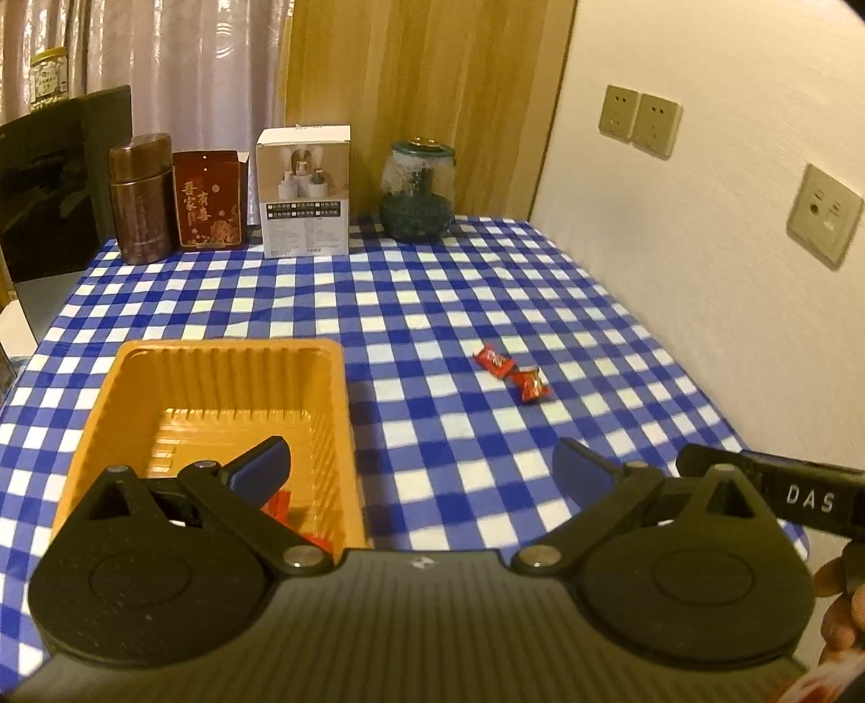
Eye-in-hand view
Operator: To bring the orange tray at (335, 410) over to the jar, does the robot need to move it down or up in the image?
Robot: up
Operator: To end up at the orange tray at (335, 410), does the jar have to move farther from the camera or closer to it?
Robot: closer
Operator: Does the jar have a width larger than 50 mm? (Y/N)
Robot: Y
